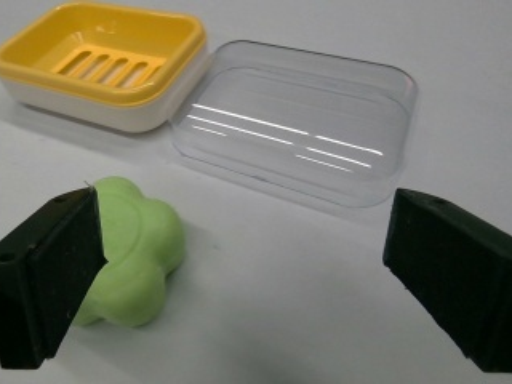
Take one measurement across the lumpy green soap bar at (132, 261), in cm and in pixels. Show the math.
Actual span ~ 5.1 cm
Edge pixels: (123, 324), (142, 196)
Apparent span = sqrt((142 - 123)**2 + (324 - 196)**2) = 129 px
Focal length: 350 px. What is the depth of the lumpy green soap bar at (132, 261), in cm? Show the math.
Depth = focal length * actual span / apparent span = 350 * 5.1 / 129 = 13.8 cm
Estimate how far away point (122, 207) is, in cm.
14.4
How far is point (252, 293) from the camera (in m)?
0.15
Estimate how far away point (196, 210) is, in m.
0.18
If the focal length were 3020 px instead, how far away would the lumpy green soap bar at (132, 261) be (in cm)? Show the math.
Depth = focal length * actual span / apparent span = 3020 * 5.1 / 129 = 119.4 cm
